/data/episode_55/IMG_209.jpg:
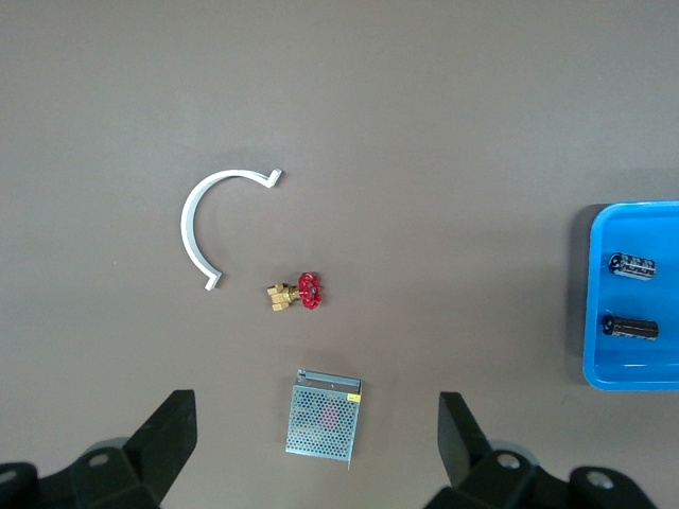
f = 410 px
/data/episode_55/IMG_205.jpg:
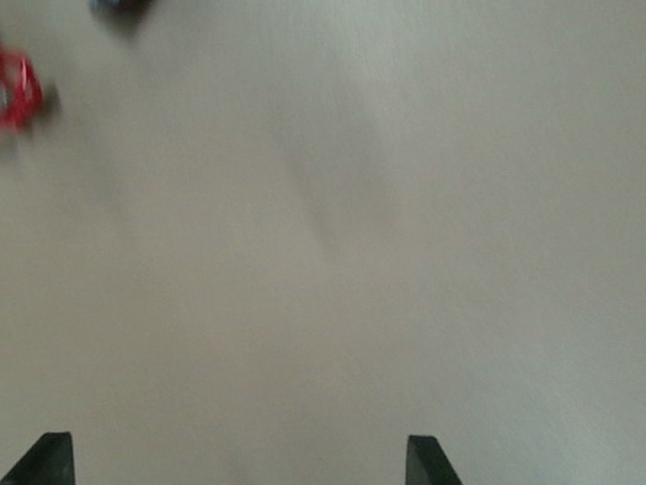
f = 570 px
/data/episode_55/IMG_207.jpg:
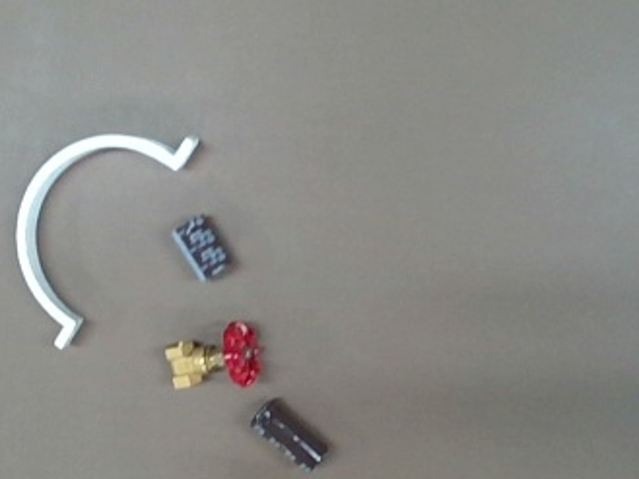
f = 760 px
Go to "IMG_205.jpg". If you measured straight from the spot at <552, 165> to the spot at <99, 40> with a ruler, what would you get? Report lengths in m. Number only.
0.219
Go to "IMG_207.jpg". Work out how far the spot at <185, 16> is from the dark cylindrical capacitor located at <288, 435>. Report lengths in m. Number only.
0.343
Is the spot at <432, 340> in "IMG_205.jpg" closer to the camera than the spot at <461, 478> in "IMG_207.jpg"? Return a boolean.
True
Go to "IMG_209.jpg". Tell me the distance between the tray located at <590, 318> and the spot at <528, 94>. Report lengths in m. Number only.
0.314
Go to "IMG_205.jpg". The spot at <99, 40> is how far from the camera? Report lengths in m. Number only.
0.268
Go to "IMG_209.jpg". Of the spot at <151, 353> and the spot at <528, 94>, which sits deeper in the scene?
spot at <151, 353>
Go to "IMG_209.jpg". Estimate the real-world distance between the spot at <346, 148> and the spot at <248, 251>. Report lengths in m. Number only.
0.204
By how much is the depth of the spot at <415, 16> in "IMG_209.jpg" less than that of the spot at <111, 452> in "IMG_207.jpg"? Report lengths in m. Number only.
0.082
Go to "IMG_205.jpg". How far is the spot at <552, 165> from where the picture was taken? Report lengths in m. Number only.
0.252
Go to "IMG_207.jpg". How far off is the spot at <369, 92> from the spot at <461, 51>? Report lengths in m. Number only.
0.076
